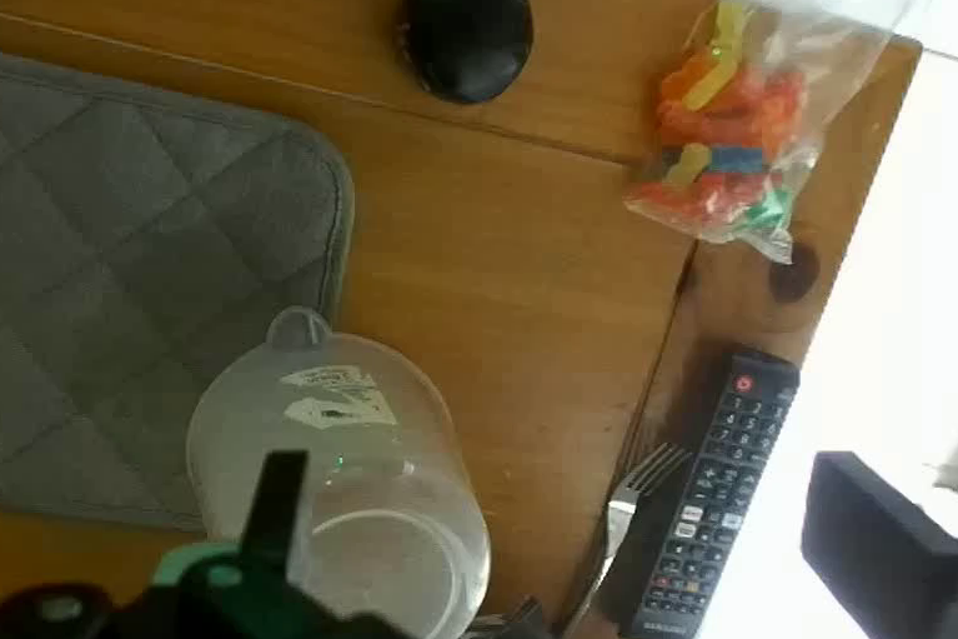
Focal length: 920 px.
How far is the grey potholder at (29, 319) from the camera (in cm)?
43.7
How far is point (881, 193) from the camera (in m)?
1.373
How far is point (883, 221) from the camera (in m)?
1.389
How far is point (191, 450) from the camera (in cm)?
43.2
